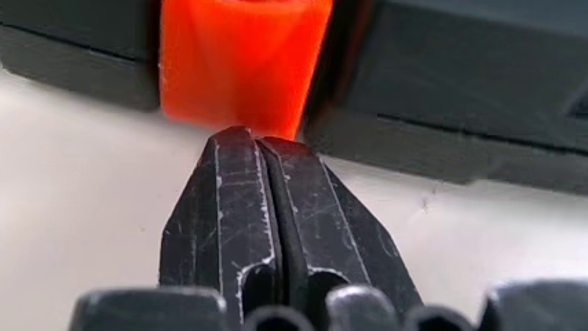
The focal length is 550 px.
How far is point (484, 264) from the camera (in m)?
0.12
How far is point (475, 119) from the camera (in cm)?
9.8
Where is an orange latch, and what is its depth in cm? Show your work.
Pixel: (240, 44)
Opposite edges: (161, 27), (317, 58)
Size in pixels = √((317 − 161)² + (58 − 27)²) = 159 px
Real size ≈ 2.7 cm
Depth = focal length × real size / size in pixels = 550 × 2.7 / 159 = 9.3 cm
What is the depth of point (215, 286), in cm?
5.9
